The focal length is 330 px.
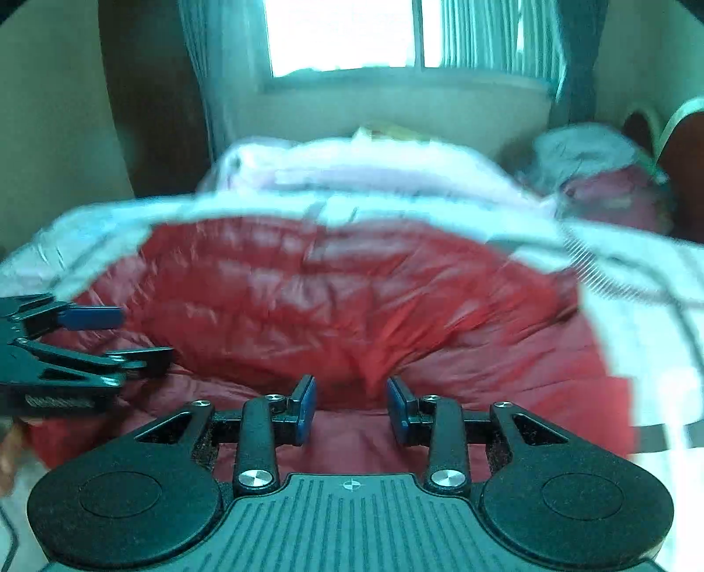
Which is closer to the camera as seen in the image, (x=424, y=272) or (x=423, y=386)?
(x=423, y=386)

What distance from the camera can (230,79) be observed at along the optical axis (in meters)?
1.418

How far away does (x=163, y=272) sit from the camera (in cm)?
27.8

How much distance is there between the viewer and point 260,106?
5.076 ft

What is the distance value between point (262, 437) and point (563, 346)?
0.650 feet

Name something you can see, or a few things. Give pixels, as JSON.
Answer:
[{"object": "window", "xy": [347, 34]}]

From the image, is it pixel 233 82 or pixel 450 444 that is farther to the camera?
pixel 233 82

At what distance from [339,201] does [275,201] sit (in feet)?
0.310

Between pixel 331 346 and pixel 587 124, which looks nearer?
pixel 331 346

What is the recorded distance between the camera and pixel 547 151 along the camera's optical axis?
44.10 inches

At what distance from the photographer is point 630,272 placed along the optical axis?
0.275 meters

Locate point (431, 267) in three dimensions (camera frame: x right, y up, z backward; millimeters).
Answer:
(60, 29, -246)

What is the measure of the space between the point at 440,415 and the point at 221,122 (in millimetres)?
1923

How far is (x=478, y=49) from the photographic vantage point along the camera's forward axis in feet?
4.000

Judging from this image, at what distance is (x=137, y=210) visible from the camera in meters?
0.507

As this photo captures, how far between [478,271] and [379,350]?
11.0cm

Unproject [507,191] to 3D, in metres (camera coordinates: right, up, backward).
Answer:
(0.292, 0.216, -0.552)

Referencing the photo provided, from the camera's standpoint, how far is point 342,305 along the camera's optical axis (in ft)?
0.737
